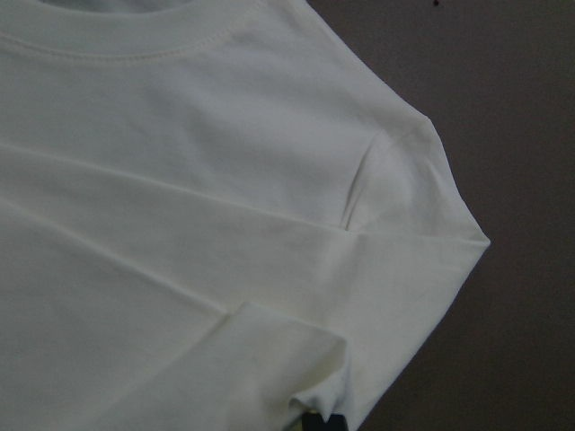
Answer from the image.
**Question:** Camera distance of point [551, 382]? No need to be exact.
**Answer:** Roughly 25 cm.

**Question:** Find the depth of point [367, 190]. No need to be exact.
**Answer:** Roughly 23 cm.

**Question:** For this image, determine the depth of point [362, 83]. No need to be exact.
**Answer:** Roughly 24 cm.

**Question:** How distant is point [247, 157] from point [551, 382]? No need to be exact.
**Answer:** Roughly 23 cm.

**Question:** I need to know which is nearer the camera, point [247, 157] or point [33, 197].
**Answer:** Point [33, 197].

